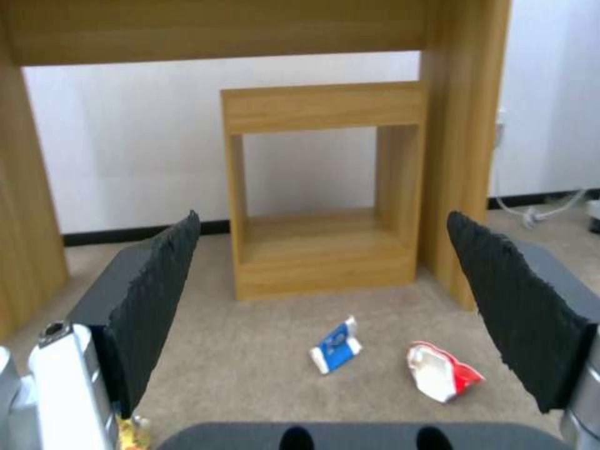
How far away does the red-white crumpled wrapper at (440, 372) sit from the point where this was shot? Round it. 24 inches.
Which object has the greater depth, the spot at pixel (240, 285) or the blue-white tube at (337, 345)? The spot at pixel (240, 285).
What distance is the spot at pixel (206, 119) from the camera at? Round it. 50 inches.
